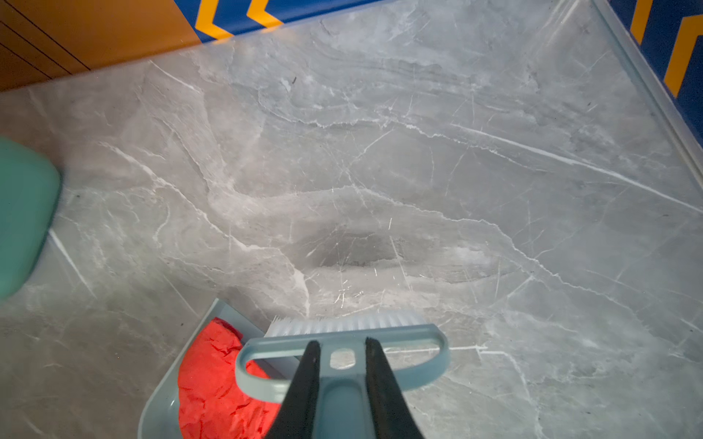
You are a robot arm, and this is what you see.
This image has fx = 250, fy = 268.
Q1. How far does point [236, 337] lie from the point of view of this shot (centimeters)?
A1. I'd say 21.4 cm.

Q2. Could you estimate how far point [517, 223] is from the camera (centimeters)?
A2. 23.6 cm, roughly.

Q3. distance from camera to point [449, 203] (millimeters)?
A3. It's about 250 mm away.

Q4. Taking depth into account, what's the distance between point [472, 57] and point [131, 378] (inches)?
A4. It comes to 19.4 in.

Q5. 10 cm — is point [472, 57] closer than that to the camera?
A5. No.

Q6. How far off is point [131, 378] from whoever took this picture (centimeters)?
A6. That's 24.1 cm.

